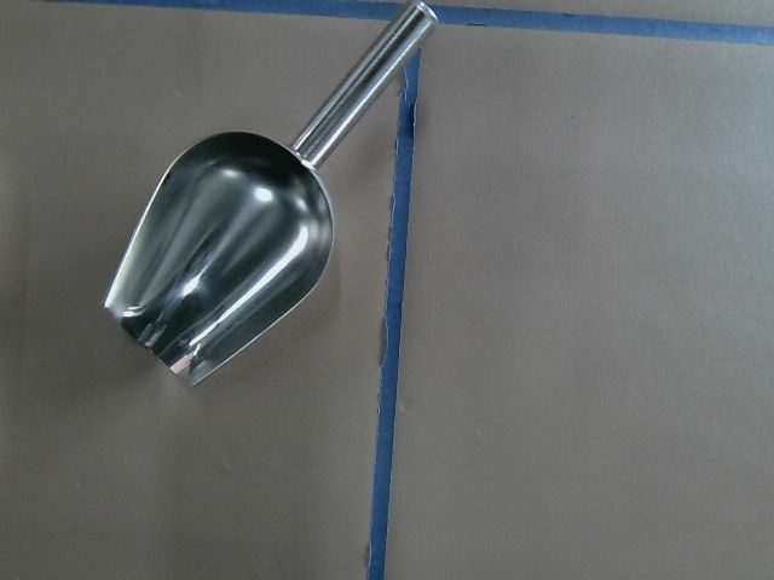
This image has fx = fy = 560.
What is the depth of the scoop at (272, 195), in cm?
30.6
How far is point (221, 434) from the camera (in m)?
0.336
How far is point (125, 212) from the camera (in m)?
0.332
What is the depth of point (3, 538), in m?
0.339
